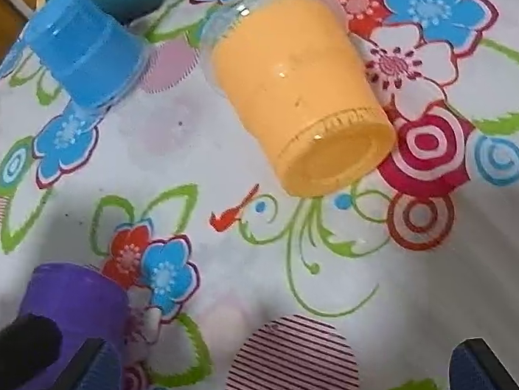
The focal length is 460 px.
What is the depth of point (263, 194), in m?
0.227
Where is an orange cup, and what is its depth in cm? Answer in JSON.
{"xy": [285, 63], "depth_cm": 17.7}
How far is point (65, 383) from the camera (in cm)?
9.0
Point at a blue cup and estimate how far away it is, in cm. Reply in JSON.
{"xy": [93, 56], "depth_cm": 27.3}
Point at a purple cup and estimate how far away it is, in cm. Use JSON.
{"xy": [80, 300], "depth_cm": 18.6}
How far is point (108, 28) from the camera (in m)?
0.278
